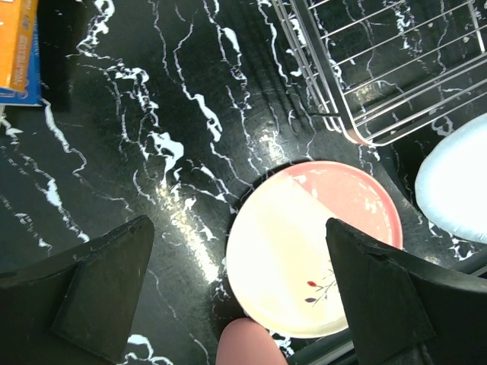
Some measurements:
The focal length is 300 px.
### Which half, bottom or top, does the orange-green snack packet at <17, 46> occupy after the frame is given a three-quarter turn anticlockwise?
top

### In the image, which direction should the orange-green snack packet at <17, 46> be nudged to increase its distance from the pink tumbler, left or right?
left

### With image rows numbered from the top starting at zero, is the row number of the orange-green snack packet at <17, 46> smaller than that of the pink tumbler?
yes

